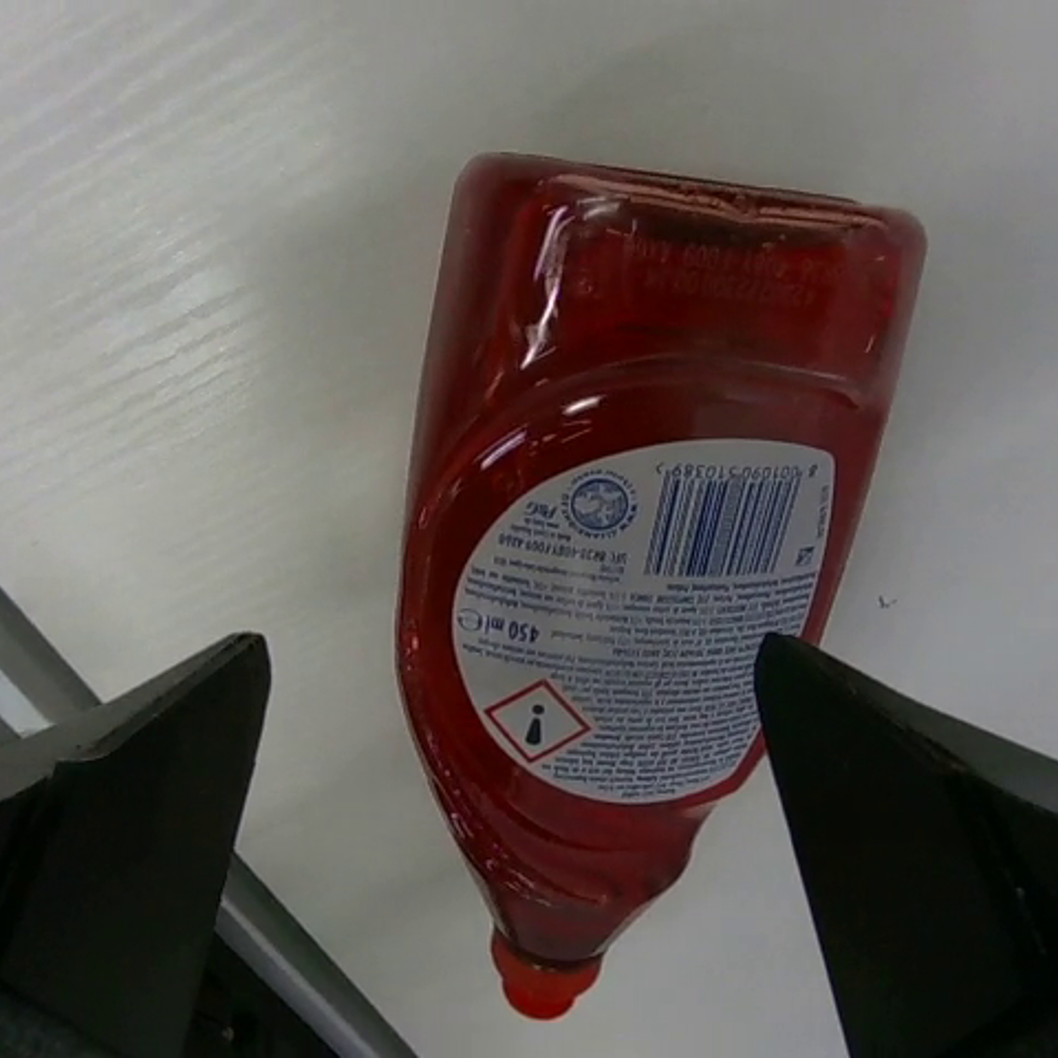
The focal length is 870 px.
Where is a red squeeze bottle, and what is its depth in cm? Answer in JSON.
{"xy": [664, 353], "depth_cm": 14.1}
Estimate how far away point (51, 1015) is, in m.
0.082
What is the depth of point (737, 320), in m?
0.140
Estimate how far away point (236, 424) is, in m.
0.185
